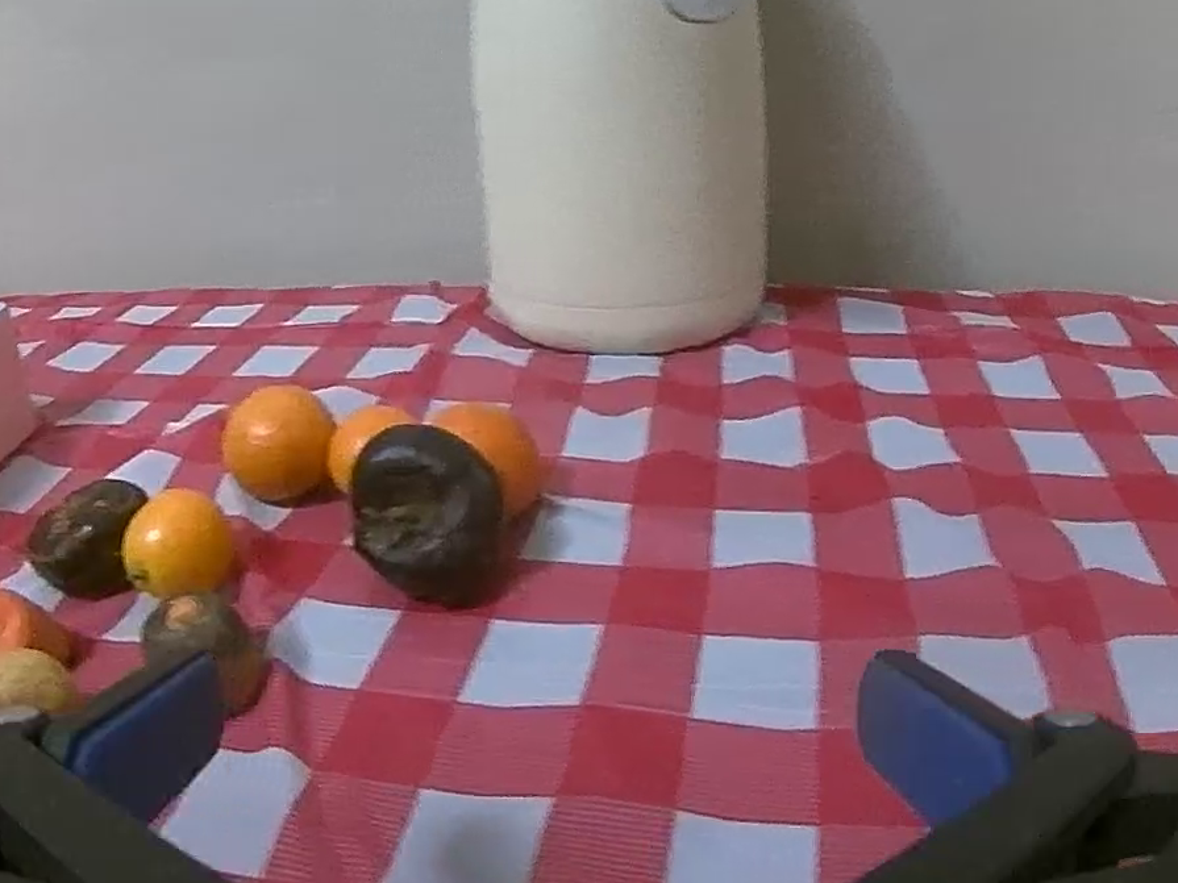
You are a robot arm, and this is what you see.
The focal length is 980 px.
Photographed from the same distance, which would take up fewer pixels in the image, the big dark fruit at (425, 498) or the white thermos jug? the big dark fruit
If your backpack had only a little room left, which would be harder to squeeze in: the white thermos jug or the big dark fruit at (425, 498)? the white thermos jug
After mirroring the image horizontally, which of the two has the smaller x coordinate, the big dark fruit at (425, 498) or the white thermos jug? the white thermos jug
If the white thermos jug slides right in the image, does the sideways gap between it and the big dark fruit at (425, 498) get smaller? no
